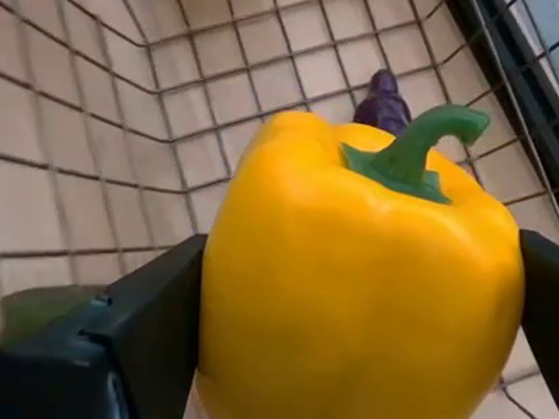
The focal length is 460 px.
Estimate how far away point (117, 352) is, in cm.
6.3
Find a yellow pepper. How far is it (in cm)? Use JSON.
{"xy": [363, 269], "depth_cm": 7.6}
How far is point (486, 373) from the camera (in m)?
0.085
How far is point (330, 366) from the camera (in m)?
0.080
